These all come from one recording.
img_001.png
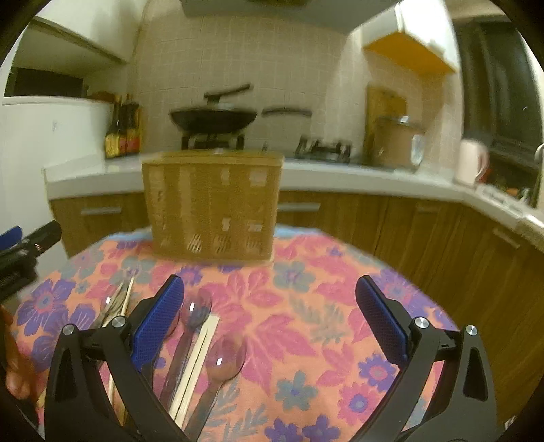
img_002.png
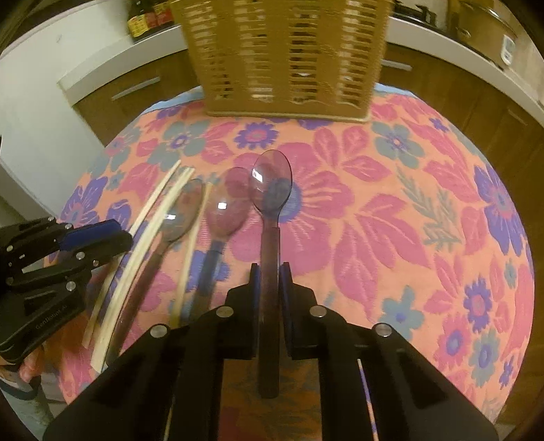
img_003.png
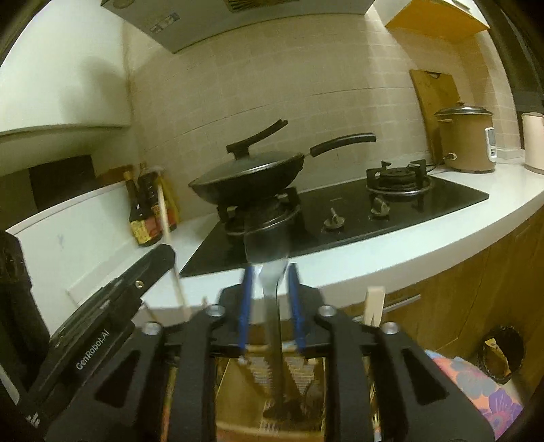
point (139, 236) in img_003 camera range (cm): 62
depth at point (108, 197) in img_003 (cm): 56
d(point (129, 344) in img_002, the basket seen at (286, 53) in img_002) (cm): 26
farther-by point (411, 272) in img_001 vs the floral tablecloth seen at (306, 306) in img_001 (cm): 47
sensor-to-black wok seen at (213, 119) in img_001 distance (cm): 55
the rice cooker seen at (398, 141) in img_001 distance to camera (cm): 75
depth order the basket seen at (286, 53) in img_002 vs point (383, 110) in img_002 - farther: point (383, 110) in img_002
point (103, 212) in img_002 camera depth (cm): 17
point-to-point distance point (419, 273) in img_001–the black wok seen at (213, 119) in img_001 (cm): 97
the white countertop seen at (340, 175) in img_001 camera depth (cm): 46
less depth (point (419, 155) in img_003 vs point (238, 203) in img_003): point (238, 203) in img_003
